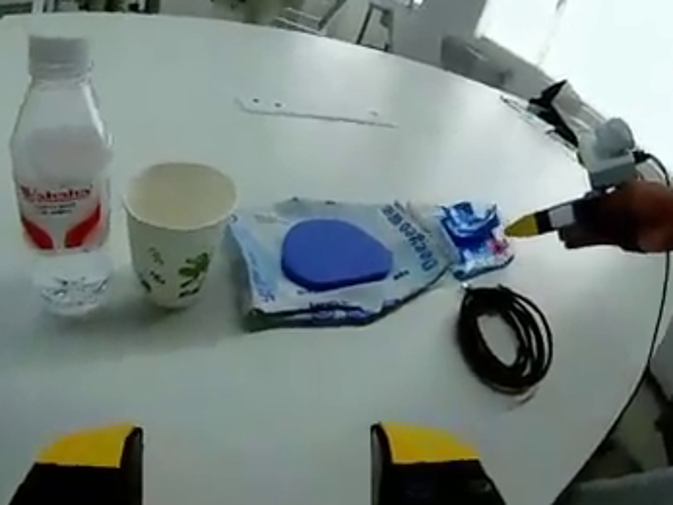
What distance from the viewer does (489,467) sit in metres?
0.263

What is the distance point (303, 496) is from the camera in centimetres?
20.6

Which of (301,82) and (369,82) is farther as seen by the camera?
(369,82)

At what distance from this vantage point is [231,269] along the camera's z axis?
12.28 inches

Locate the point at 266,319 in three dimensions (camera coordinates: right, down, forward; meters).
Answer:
(-0.049, 0.048, 0.289)

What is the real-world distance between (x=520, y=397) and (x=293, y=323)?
8.48 inches

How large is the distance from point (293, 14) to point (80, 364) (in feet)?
9.713

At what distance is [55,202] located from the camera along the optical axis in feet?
0.532

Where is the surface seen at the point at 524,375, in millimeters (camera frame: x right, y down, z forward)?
(175, 109, 333)

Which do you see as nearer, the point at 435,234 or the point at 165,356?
the point at 165,356

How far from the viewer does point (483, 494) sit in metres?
0.079

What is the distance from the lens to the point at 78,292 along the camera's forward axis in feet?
0.704

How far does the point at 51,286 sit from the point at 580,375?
492 millimetres

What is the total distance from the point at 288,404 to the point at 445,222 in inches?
10.93

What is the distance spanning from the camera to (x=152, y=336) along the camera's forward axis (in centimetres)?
24.2

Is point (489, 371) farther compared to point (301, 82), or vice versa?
point (301, 82)

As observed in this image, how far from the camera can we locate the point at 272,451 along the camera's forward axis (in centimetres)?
22.0
